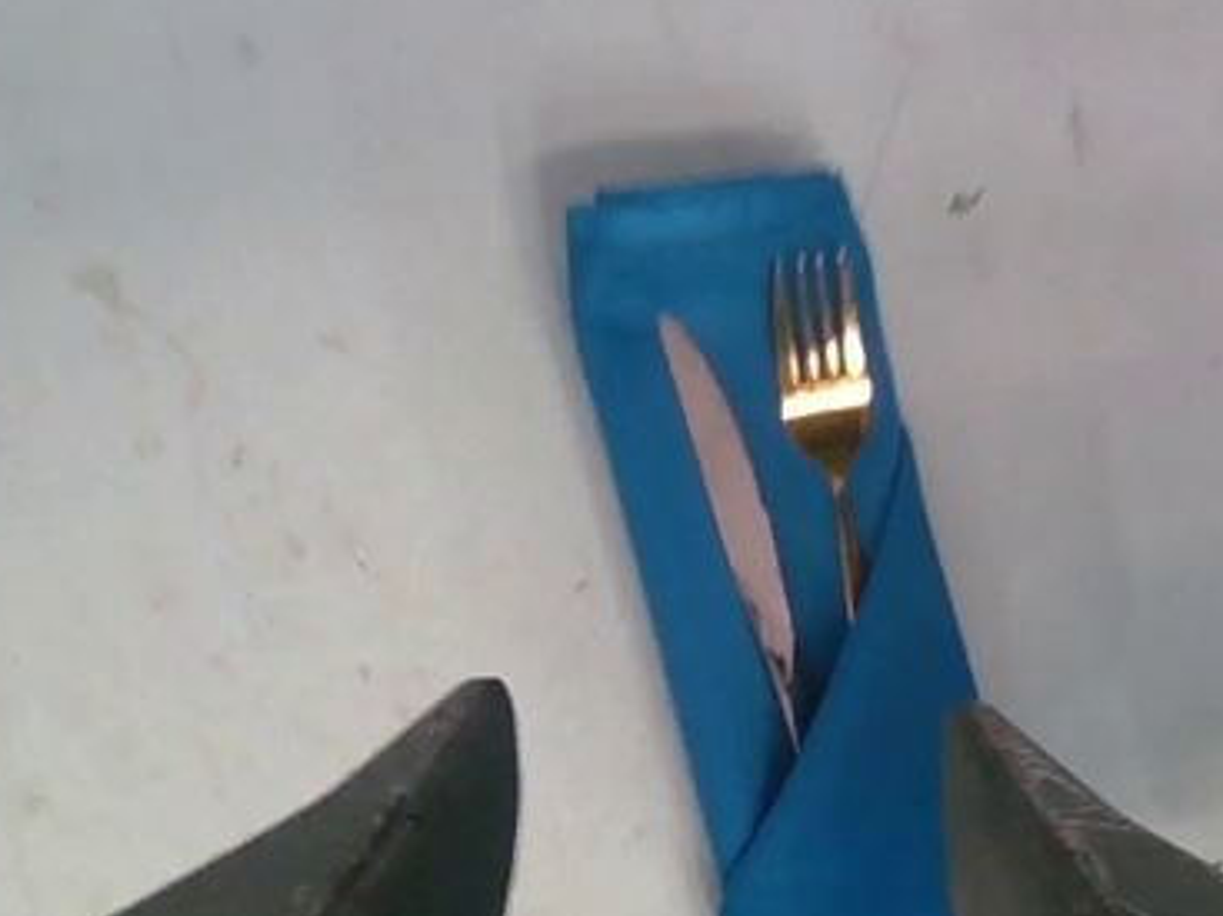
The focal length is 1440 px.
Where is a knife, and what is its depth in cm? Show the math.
Pixel: (711, 424)
Edge pixels: (685, 328), (796, 701)
Apparent size = sqrt((796 - 685)**2 + (701 - 328)**2) = 389 px
Actual size ~ 10.3 cm
Depth = focal length * actual size / apparent size = 1440 * 10.3 / 389 = 38.1 cm
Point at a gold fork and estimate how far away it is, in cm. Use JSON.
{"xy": [818, 318], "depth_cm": 38.6}
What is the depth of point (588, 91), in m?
0.390
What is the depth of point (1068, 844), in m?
0.102
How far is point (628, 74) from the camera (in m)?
0.394
